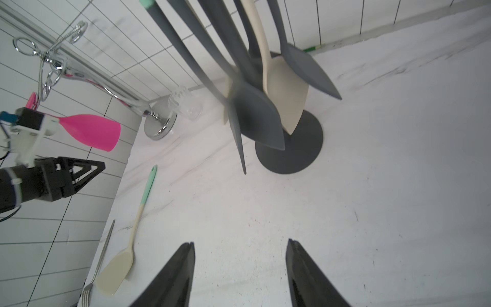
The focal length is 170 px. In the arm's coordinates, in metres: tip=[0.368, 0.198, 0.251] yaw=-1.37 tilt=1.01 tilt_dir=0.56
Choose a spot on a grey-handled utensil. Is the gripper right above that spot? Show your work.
Grey-handled utensil: pixel (300, 68)
Going straight down, the gripper lands at: (308, 246)
Offset right in the picture ≈ 0.046 m (measured parallel to the ground, though from here the point appears left of the landing spot)
Offset up in the picture ≈ 0.179 m
Picture right, in the arm's axes = (cos(yaw), sin(yaw)) = (cos(-1.37), sin(-1.37)) = (0.199, -0.980)
Picture up, in the arm's axes = (-sin(yaw), cos(yaw)) = (0.980, 0.199)
Move = offset right * picture right + offset up * picture up = 0.046 * (0.199, -0.980) + 0.179 * (0.980, 0.199) = (0.185, -0.009) m
Goal = tip + move = (0.368, 0.198) + (0.185, -0.009) = (0.553, 0.189) m
Distance to move = sqrt(0.185^2 + (-0.009)^2) = 0.185 m
Lined up (within 0.02 m)? 0.185 >= 0.02, so no
